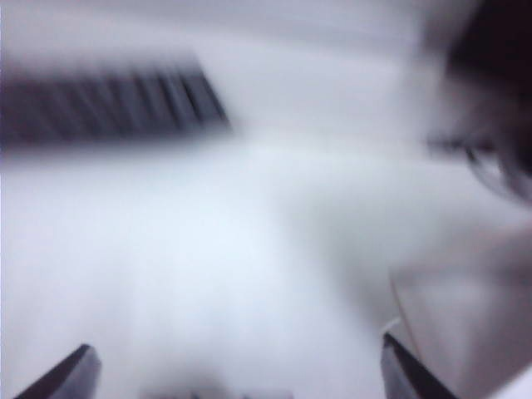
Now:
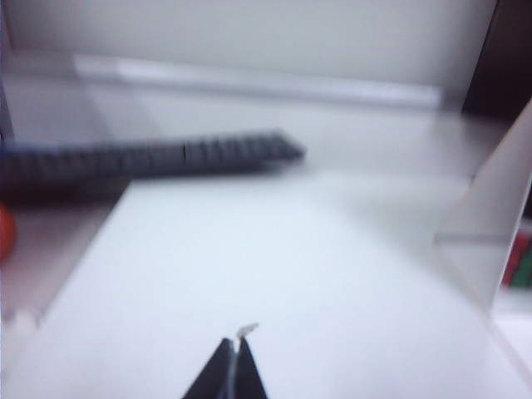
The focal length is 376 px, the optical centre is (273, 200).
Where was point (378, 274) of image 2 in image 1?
[312, 360]
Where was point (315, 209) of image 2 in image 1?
[229, 210]
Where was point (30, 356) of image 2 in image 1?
out of view
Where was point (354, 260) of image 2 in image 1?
[279, 329]
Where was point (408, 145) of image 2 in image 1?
[365, 83]
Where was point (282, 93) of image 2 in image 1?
out of view
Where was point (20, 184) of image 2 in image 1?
out of view
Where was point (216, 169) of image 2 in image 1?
[66, 125]
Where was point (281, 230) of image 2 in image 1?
[169, 267]
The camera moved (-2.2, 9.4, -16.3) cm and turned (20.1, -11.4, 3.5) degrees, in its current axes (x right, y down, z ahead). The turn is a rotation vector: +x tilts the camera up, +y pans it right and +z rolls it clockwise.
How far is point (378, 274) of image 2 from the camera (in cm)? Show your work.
In image 1: (312, 360)
Lens distortion: small
Without the rotation = (312, 360) rotated by (-20.1, 11.4, -3.5) degrees = (431, 562)
Parallax in y = 562 - 274 = 288 px
Pixels from centre = 562 - 200 = 362 px
Depth = (focal length · move down - pixels from centre · move ahead) / parallax = (376 · 9.4 - 362 · (-16.3)) / 288 = (3534.4 - (-5900.6)) / 288 = 9435 / 288 = 32.8 cm
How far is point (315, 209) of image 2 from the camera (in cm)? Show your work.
In image 1: (229, 210)
Lens distortion: small
Without the rotation = (229, 210) rotated by (-20.1, 11.4, -3.5) degrees = (309, 350)
Parallax in y = 350 - 209 = 141 px
Pixels from centre = 350 - 200 = 150 px
Depth = (focal length · move down - pixels from centre · move ahead) / parallax = (376 · 9.4 - 150 · (-16.3)) / 141 = (3534.4 - (-2445)) / 141 = 5979.4 / 141 = 42.4 cm
